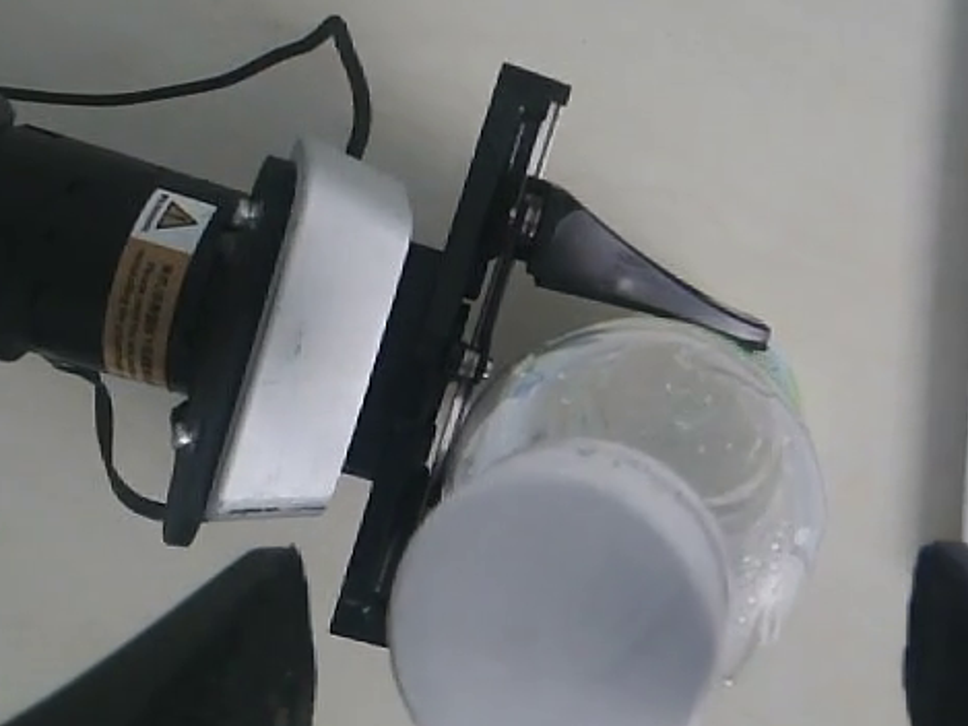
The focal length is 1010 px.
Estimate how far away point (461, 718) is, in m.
0.117
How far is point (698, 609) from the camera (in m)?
0.113
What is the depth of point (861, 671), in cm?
33.4
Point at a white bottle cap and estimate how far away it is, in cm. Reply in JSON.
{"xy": [560, 595], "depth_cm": 11.4}
